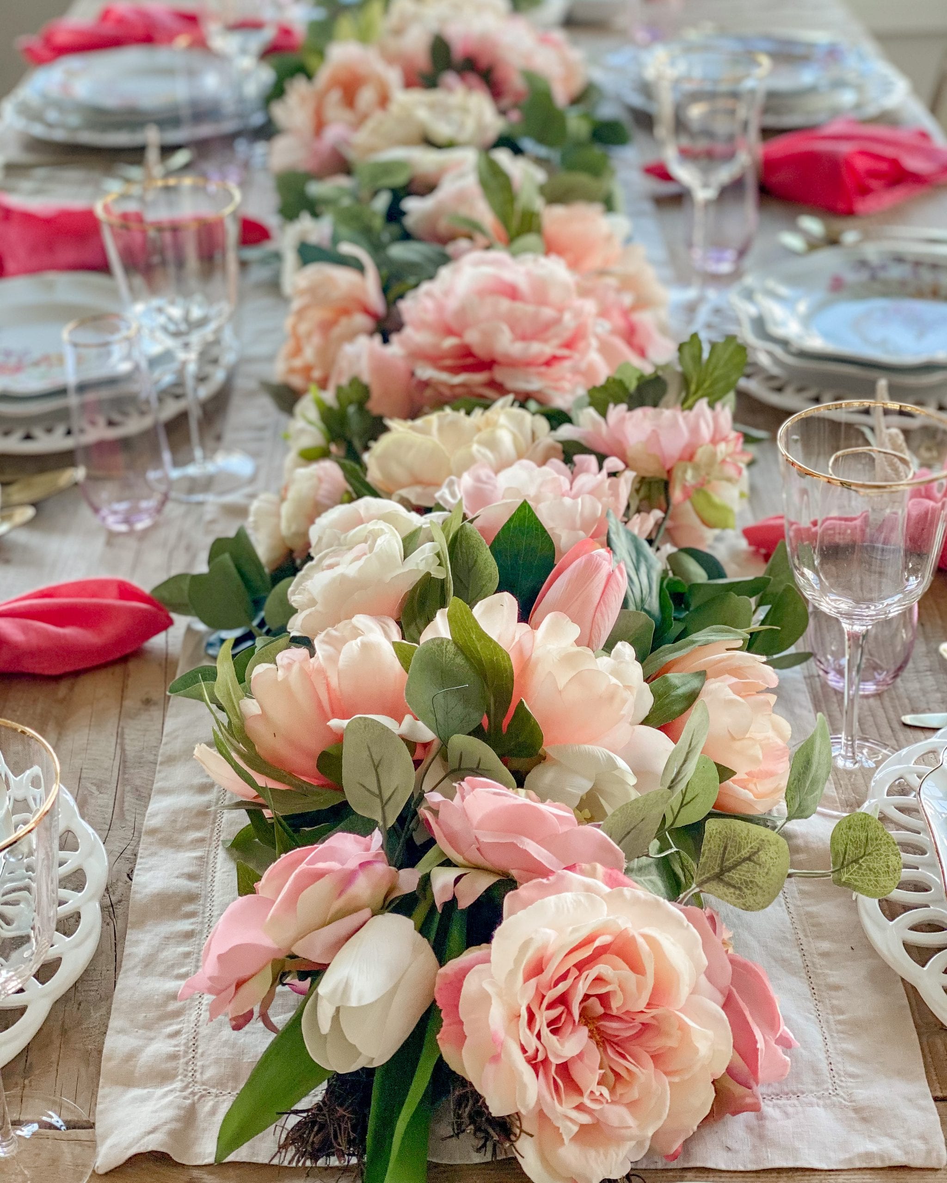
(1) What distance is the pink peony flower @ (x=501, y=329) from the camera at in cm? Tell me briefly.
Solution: Close to 116.2 cm.
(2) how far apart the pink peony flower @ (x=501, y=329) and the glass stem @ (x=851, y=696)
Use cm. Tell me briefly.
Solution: Around 31.1 cm.
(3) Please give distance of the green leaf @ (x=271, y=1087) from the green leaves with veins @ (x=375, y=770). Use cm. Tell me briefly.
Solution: approx 13.5 cm
